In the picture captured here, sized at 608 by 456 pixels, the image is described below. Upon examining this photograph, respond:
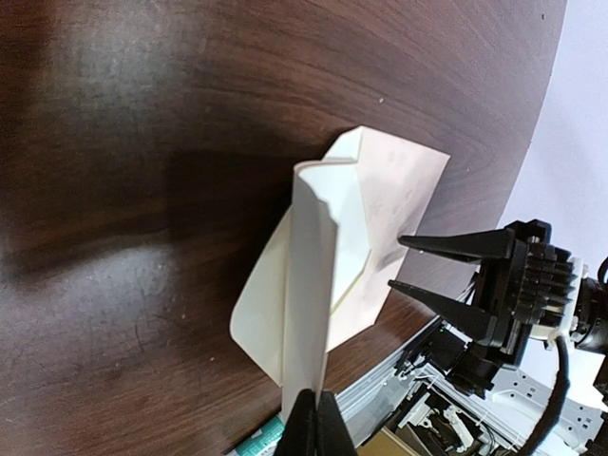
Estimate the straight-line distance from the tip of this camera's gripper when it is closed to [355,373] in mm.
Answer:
268

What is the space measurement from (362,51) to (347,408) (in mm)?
416

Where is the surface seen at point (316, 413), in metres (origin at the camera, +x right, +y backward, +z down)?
(0.001, -0.080, 0.049)

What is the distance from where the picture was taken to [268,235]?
133 millimetres

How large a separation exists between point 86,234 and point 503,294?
215mm

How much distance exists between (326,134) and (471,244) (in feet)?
0.420

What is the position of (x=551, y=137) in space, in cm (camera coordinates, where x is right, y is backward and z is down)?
(43.2, -44.7, -18.1)

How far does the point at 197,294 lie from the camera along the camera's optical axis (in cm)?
12.1

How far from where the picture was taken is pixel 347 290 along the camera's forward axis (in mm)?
206

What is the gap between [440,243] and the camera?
7.98 inches

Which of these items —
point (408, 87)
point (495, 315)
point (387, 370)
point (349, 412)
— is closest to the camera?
point (408, 87)

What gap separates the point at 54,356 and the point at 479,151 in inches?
13.40

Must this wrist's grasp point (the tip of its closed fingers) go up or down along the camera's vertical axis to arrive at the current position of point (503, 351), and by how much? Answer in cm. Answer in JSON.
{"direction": "down", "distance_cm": 2.2}

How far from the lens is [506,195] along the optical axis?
488mm

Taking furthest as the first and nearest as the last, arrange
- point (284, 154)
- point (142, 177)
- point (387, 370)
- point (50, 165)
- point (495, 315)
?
point (387, 370) → point (495, 315) → point (284, 154) → point (142, 177) → point (50, 165)

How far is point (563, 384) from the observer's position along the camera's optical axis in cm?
8.9

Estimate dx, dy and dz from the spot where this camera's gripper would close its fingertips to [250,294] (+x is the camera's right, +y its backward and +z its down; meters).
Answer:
(-0.029, -0.048, -0.027)

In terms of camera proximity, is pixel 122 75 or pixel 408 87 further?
pixel 408 87

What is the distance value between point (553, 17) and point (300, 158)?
495 mm

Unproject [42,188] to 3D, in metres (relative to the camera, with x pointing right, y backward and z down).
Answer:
(-0.071, -0.063, -0.013)

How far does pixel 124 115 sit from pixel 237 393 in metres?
0.170

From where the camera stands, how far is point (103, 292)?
0.090 metres

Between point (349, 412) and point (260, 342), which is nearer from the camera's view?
point (260, 342)

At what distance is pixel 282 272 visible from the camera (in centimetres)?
14.7

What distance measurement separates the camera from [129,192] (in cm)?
8.3

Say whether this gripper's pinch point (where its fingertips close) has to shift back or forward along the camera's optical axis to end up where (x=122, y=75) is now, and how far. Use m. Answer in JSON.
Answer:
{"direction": "back", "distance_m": 0.028}
